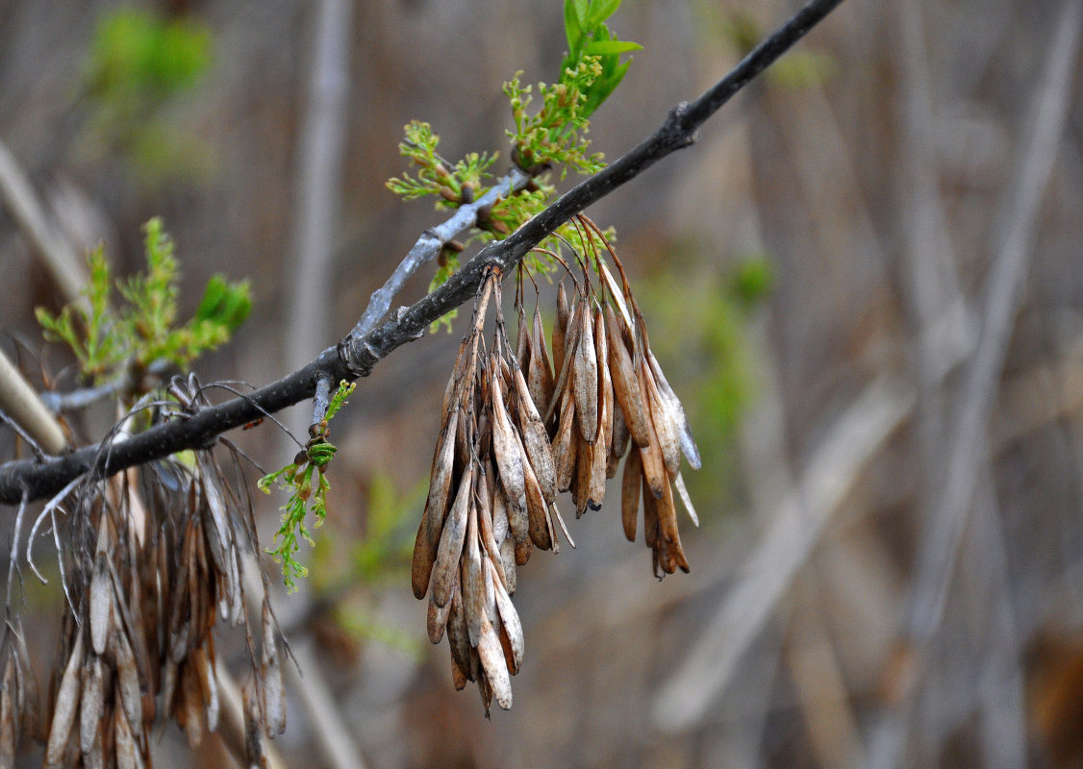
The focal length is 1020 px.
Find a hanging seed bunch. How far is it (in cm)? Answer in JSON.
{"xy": [541, 459], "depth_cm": 20.3}
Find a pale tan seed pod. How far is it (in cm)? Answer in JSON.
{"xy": [602, 423], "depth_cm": 21.3}
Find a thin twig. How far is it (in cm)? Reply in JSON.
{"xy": [435, 246], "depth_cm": 22.8}
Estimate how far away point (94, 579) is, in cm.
23.2
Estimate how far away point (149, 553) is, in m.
0.252
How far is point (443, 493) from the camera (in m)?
0.203
